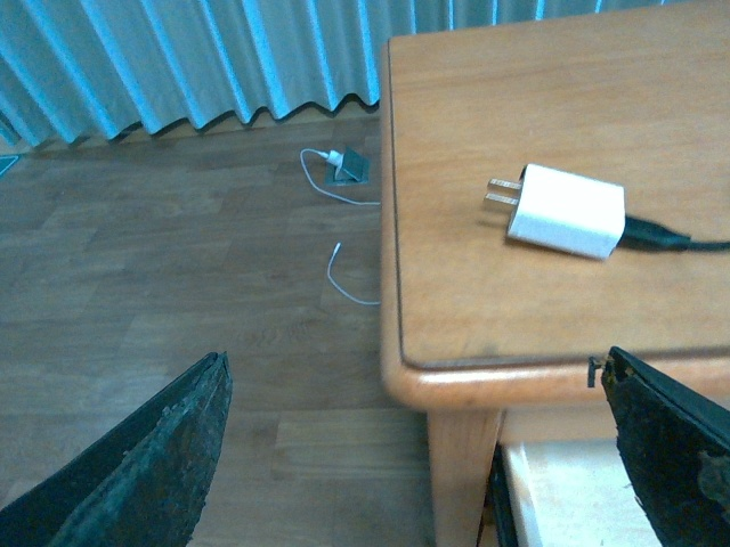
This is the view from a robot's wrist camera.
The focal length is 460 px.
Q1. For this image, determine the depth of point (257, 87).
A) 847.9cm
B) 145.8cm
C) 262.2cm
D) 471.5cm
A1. B

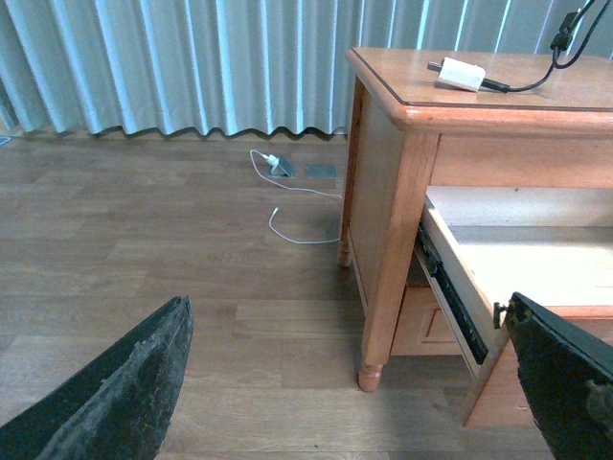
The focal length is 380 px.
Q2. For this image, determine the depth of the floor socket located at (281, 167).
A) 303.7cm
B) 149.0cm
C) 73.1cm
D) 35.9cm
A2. B

